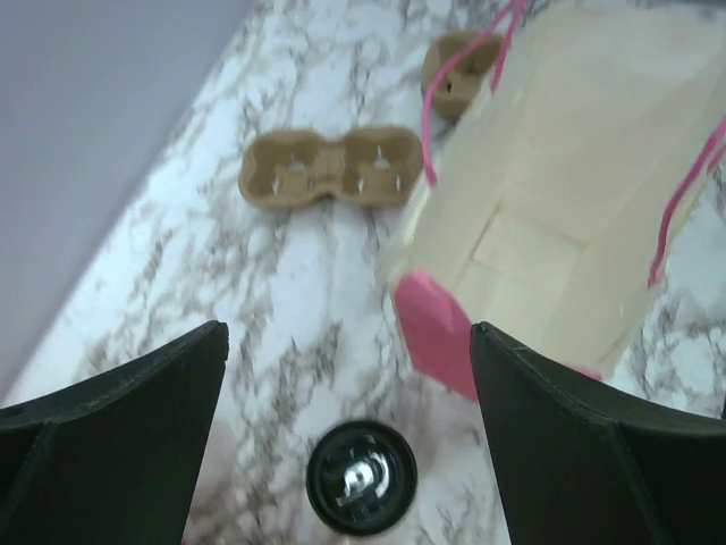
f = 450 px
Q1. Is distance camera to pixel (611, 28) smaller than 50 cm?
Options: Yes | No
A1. Yes

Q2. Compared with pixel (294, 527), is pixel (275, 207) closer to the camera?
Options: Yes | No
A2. No

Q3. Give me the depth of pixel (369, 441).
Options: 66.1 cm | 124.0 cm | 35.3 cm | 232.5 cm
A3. 35.3 cm

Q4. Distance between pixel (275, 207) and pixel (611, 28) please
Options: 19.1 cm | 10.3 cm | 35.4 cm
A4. 35.4 cm

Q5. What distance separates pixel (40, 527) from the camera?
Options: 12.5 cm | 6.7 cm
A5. 6.7 cm

